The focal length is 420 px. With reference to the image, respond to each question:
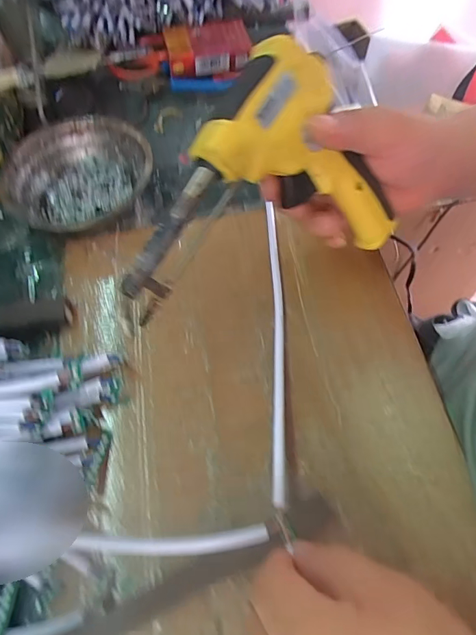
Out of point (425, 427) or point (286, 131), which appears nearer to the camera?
point (286, 131)

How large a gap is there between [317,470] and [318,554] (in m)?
0.065

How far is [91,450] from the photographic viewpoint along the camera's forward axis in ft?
0.902

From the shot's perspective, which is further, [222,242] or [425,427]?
[222,242]

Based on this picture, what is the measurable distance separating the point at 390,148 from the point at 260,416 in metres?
0.190

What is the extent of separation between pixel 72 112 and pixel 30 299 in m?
0.230

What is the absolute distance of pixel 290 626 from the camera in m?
0.161

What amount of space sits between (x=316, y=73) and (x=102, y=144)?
0.234m

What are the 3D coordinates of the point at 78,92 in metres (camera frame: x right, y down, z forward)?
(-0.171, -0.241, 0.452)

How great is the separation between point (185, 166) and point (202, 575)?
0.336 meters

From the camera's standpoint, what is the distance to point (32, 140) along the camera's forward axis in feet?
1.247

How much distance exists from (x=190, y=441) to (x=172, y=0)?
48.4 centimetres

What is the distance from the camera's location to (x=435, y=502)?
0.839 feet

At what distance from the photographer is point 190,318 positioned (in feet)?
1.072

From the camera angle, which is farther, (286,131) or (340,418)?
(340,418)

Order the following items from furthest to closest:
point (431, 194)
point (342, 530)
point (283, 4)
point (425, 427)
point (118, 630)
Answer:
point (283, 4) → point (431, 194) → point (425, 427) → point (342, 530) → point (118, 630)

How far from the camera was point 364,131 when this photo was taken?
0.256m

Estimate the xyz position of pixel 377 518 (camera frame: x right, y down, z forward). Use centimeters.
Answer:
(8.3, 12.0, 25.2)

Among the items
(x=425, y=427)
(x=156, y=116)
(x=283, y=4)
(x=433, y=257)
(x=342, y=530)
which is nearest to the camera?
(x=342, y=530)

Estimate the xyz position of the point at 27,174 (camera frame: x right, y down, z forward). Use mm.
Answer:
(-189, -129, 379)

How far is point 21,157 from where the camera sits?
0.376 meters

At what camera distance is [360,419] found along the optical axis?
282 mm

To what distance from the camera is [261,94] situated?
229mm
